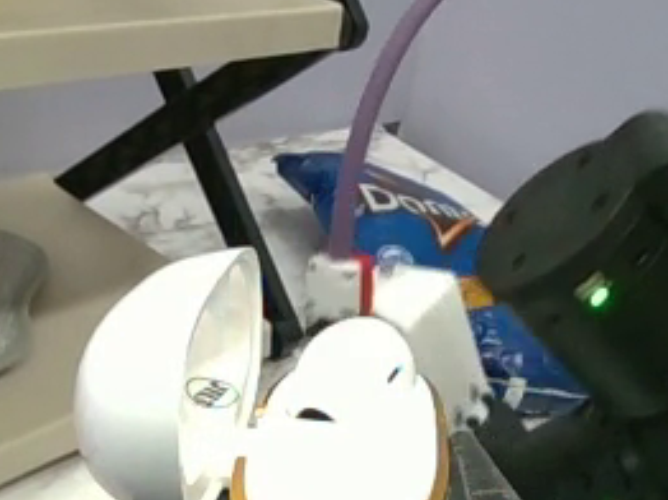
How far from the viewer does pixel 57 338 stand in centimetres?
57.2

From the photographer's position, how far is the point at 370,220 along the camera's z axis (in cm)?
71.6

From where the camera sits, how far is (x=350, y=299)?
1.116ft

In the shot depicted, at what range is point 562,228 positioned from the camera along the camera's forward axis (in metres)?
0.27

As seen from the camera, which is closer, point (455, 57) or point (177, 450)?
point (177, 450)

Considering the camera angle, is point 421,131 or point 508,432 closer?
point 508,432

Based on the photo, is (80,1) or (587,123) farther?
(587,123)

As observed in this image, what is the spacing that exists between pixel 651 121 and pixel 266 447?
199mm

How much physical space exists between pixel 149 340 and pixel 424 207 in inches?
26.11

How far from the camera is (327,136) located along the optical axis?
0.99 m

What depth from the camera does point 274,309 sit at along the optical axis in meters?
0.64

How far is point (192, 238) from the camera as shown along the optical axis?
75.9cm

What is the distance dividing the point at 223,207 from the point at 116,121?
0.19m

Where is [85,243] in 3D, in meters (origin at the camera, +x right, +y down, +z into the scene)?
(-0.162, -0.003, 0.668)

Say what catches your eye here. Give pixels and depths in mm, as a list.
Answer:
- white earbud (355, 373): 119 mm

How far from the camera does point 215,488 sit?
0.375ft

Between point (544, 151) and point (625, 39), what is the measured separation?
135 millimetres

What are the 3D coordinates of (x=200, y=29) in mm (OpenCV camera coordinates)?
(-59, -97, 457)
